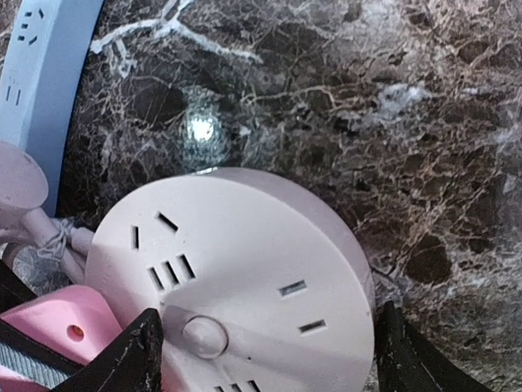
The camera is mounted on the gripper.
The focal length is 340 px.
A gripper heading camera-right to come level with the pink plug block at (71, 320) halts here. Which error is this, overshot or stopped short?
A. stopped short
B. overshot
B.
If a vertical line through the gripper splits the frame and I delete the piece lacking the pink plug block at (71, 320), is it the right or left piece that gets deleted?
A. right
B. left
A.
